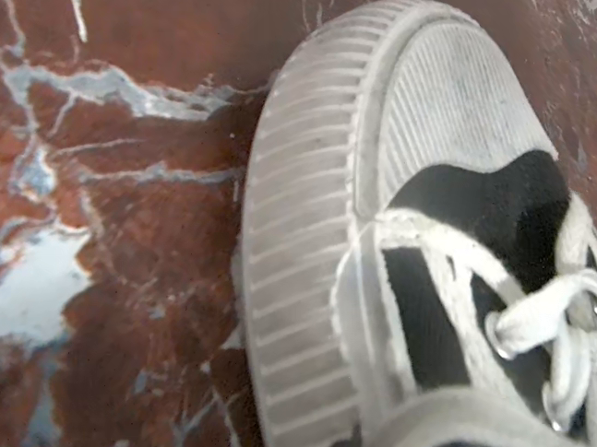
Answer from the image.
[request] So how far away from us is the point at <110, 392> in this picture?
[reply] 11 centimetres.
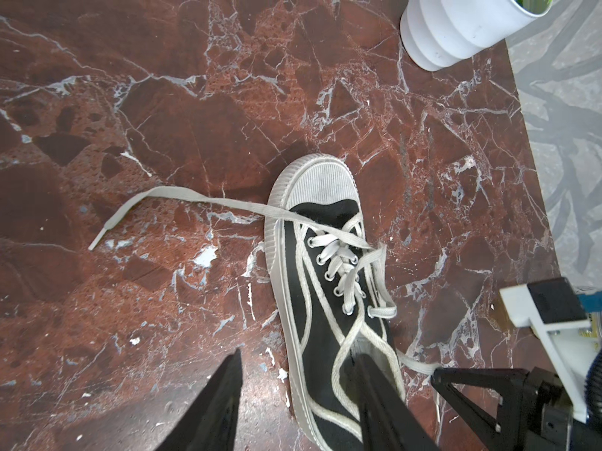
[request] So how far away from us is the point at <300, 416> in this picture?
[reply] 22 centimetres.
